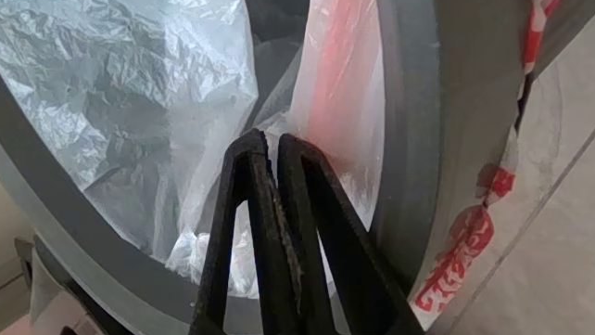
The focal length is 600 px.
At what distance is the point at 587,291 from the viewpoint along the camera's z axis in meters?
0.418

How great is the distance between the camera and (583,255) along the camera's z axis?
0.405 metres

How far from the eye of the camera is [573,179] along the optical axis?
1.245 ft

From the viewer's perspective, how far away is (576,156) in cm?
37.0

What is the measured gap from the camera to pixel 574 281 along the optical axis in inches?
16.58

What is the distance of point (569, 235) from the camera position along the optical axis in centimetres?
40.4
